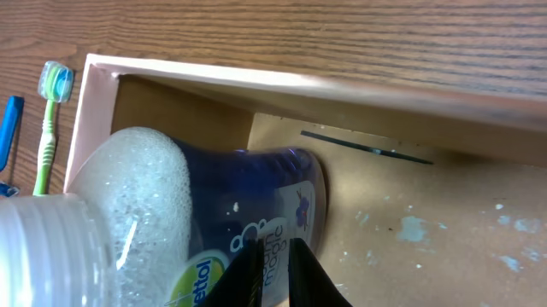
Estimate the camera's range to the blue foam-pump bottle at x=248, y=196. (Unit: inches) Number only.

3.9

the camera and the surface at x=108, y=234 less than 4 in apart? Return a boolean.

true

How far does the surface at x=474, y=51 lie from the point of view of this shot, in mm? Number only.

127

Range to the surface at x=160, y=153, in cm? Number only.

8.1

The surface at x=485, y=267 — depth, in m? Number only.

0.122

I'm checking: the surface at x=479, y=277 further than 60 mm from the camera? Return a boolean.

true

